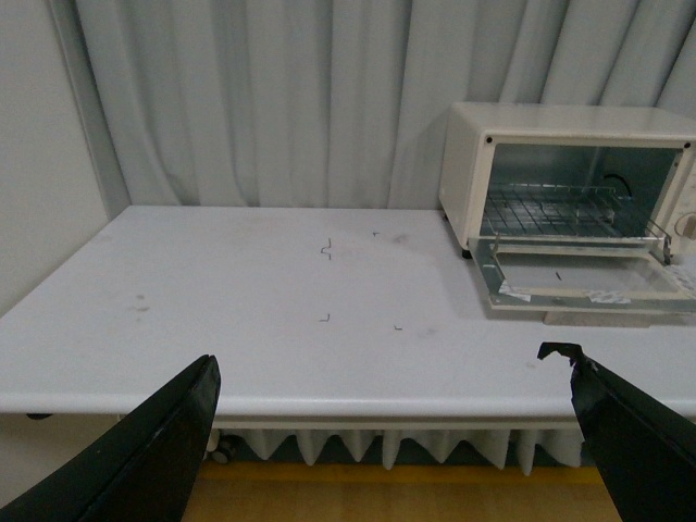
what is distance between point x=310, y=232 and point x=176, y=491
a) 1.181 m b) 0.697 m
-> b)
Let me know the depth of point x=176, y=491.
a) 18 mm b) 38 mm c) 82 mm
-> c)
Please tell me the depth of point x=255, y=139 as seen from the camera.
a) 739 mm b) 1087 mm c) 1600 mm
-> a)
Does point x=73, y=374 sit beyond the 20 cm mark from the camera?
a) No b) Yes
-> b)
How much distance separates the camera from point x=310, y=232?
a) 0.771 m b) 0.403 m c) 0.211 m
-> a)
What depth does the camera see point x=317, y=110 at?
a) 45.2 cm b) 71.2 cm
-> b)
